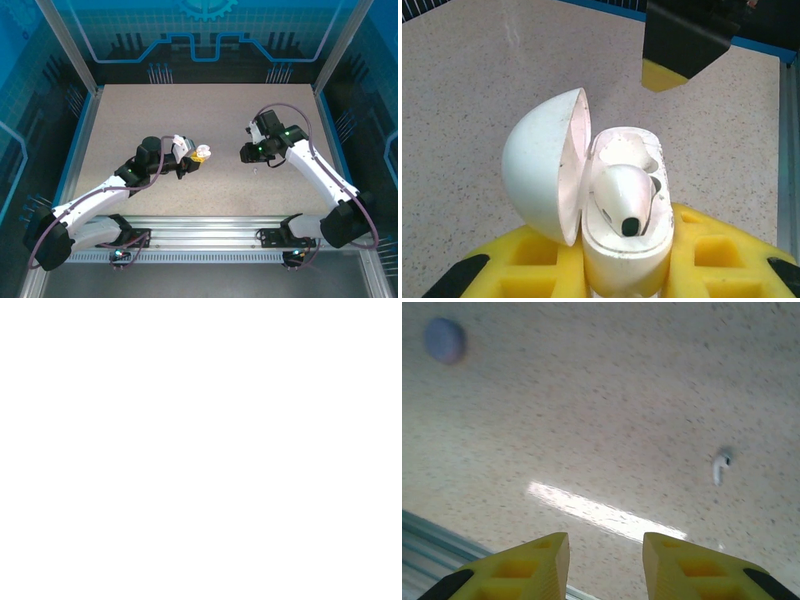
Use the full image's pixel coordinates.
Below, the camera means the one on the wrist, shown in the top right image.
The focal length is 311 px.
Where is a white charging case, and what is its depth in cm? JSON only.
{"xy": [626, 245], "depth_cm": 6.0}
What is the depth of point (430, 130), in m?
0.40
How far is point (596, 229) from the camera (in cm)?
6.3
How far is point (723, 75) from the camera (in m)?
0.55
